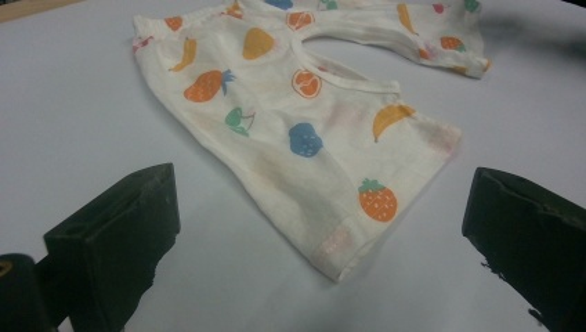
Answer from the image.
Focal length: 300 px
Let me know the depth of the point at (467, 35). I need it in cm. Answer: 33.0 centimetres.
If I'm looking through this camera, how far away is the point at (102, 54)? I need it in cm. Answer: 25.7 centimetres.
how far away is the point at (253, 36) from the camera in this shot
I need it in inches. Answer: 10.6 inches.
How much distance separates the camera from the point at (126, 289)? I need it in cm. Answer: 6.3 centimetres.
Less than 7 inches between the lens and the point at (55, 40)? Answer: No.
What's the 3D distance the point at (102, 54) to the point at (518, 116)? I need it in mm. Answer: 353 millimetres.
